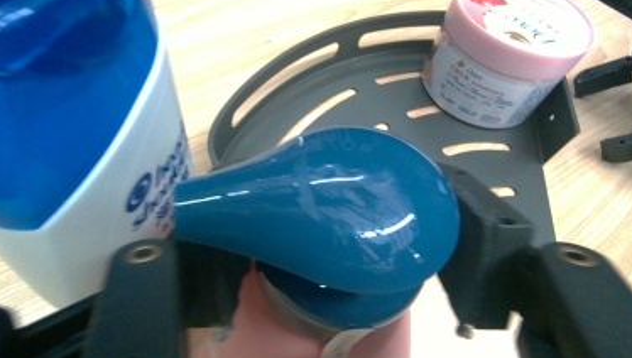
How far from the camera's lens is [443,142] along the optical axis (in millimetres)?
274

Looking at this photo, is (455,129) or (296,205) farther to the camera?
(455,129)

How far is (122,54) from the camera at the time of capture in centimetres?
6.8

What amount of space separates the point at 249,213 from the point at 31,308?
17.5cm

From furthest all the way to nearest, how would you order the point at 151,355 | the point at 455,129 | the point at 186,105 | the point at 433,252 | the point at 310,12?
the point at 310,12 → the point at 455,129 → the point at 186,105 → the point at 433,252 → the point at 151,355

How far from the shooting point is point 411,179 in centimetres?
7.3

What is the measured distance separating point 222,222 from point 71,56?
0.123 feet

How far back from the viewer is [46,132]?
60 millimetres

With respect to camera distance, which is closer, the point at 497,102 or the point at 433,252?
the point at 433,252

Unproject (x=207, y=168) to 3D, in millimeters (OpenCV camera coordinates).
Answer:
(-70, -7, 232)

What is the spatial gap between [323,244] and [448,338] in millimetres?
166

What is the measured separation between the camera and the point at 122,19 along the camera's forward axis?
0.215 ft

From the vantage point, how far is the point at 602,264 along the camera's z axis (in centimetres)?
7.0

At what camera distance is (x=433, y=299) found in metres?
0.208

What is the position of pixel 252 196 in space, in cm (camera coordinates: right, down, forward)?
(-1.2, 0.3, 6.9)

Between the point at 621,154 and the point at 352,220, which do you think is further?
the point at 621,154

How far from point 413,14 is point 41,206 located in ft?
0.967

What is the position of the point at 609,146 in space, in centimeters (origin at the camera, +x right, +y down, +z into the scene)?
(21.4, -2.4, 27.4)

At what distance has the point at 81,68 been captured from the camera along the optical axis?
6.0 centimetres

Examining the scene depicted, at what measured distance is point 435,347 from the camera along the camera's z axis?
0.636 ft

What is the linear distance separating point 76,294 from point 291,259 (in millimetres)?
54

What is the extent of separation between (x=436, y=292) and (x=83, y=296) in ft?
0.600

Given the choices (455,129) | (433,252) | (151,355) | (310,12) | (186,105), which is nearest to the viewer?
(151,355)
